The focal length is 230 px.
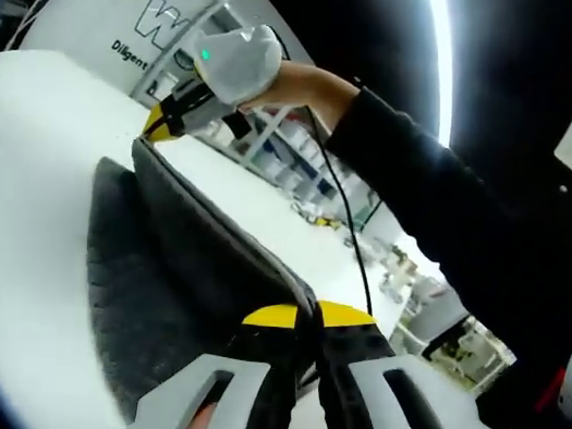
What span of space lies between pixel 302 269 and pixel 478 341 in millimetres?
4375

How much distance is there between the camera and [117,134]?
1.191 ft

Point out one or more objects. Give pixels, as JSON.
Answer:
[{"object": "white counter", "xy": [28, 179]}, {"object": "black cable", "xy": [349, 220]}]

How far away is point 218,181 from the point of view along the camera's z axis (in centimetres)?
66.9

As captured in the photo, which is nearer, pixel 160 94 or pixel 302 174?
pixel 160 94

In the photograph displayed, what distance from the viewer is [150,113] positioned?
0.828 feet

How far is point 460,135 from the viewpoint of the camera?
254.2 cm

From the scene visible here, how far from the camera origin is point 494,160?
2.333 m

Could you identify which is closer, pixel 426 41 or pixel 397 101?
pixel 426 41

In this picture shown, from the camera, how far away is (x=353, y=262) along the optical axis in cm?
95.5

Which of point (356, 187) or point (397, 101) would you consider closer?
point (397, 101)

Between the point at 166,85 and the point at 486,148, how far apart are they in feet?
13.576

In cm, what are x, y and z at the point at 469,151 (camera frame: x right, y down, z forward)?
(285.9, -94.8, 269.3)

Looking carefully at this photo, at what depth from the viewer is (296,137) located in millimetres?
3076

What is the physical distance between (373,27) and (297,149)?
6.499ft

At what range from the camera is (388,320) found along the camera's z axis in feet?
1.629

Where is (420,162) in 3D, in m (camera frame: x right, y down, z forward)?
(0.142, -0.054, 0.213)

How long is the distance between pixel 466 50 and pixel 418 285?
129.70 inches
